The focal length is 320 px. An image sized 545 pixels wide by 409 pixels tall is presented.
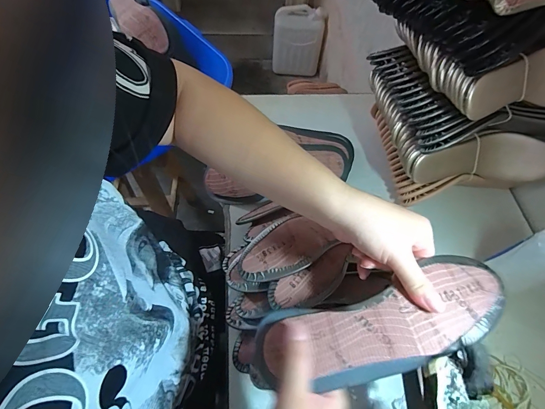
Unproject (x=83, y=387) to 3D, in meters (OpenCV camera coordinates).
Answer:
(-0.125, 0.121, 0.211)

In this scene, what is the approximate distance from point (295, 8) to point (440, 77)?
1544 mm

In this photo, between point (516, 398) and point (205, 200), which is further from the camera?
point (205, 200)

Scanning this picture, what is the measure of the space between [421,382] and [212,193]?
40.7 cm

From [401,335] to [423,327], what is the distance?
0.81 inches

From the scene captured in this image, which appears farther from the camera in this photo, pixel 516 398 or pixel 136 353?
pixel 516 398

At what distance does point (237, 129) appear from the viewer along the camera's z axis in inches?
12.86

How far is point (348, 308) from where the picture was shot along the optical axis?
0.299 m

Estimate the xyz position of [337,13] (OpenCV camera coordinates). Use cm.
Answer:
(32.0, -94.5, 157.8)

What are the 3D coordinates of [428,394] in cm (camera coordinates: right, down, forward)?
(13.0, 15.9, 26.5)

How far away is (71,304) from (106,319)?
3.9cm

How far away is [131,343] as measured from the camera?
0.265 m

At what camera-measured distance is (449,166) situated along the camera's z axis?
0.487m

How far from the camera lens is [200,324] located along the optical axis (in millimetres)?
462

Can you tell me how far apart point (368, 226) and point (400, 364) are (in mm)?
118

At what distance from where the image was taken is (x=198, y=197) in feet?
4.700

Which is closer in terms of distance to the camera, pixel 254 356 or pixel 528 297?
pixel 254 356

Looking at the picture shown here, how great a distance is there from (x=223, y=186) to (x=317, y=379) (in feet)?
1.149

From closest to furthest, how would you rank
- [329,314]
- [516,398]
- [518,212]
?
[329,314], [516,398], [518,212]

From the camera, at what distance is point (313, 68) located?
6.138 feet

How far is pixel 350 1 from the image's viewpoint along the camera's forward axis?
1.498 m

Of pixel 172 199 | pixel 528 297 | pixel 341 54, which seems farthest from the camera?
pixel 341 54

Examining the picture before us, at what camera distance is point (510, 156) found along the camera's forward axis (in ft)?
1.628
